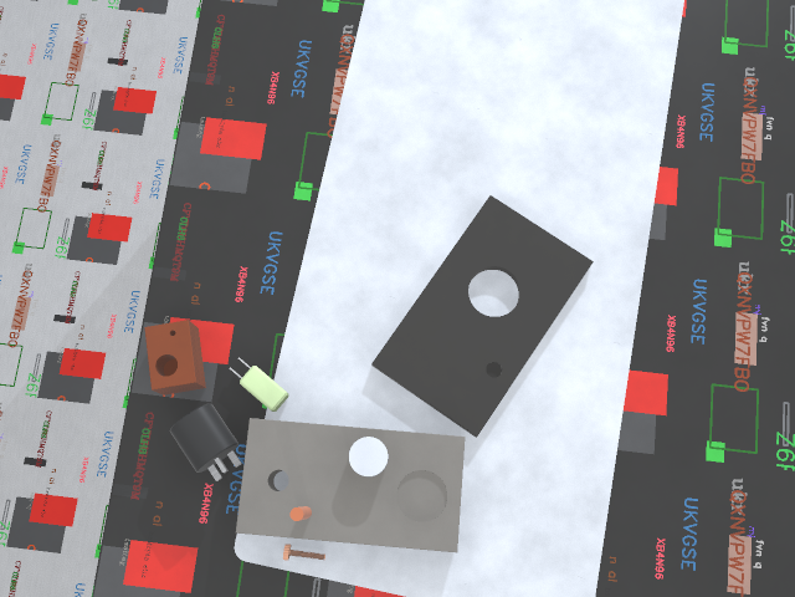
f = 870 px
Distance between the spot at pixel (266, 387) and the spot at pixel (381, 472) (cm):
13.8
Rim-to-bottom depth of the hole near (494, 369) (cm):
0.5
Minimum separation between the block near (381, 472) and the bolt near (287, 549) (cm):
0.7
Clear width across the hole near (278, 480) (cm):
1.9
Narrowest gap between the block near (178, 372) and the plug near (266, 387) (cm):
2.7
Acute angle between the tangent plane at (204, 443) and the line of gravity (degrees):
90
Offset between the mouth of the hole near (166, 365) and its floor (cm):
2.9
